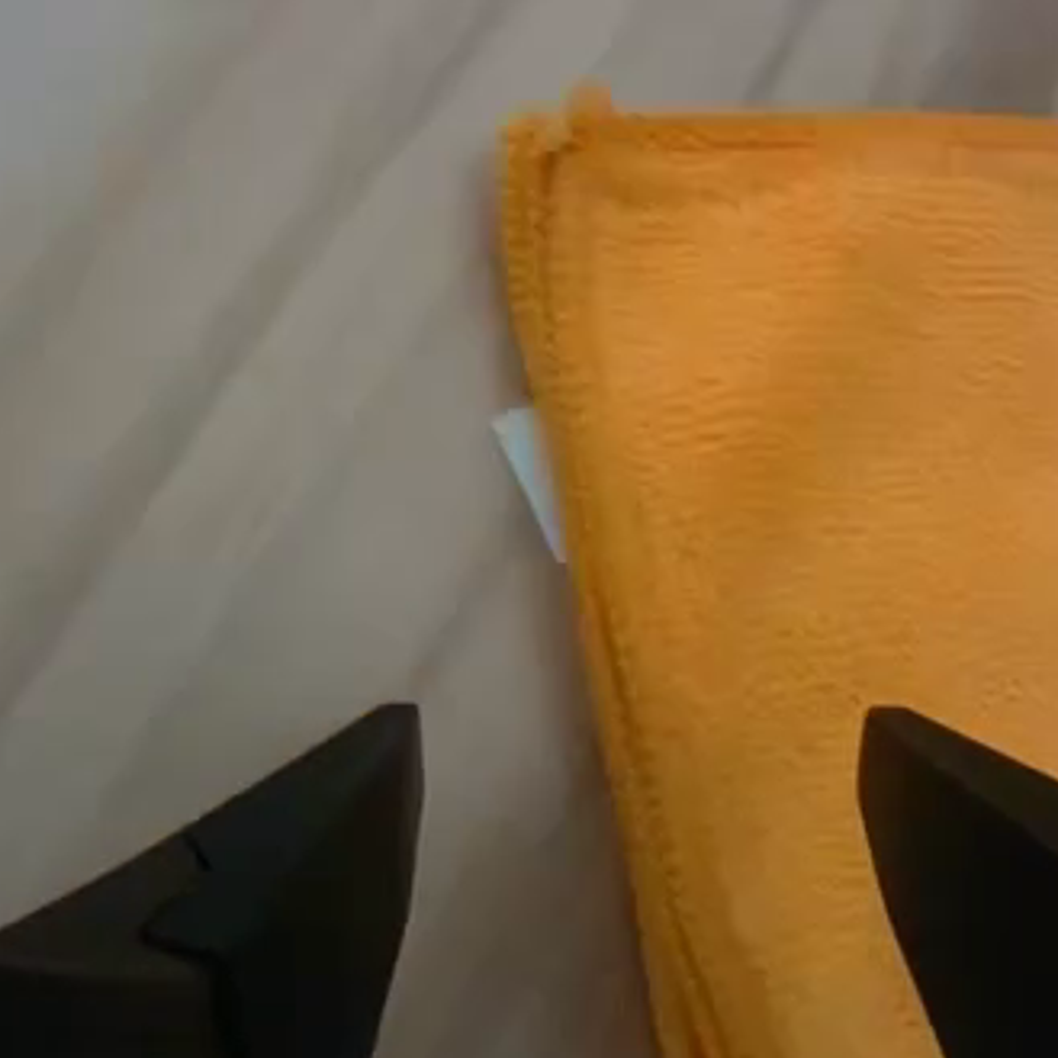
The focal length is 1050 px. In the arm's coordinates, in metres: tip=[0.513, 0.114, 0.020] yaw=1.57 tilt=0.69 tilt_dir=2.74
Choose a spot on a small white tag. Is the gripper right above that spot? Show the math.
Small white tag: at (519, 419)
Going straight down, the gripper lands at: (611, 781)
Gap right in the picture ~ -0.013 m
Gap up in the picture ~ 0.044 m
Picture right, in the arm's axes = (cos(yaw), sin(yaw)) = (cos(1.57), sin(1.57)) = (0.001, 1.000)
Picture up, in the arm's axes = (-sin(yaw), cos(yaw)) = (-1.000, 0.001)
Move = gap right * picture right + gap up * picture up = -0.013 * (0.001, 1.000) + 0.044 * (-1.000, 0.001) = (-0.044, -0.013) m
Target = tip + move = (0.513, 0.114) + (-0.044, -0.013) = (0.469, 0.101) m
Distance to move = sqrt((-0.044)**2 + (-0.013)**2) = 0.046 m
Lined up (within 0.02 m)? 0.046 >= 0.02, so no
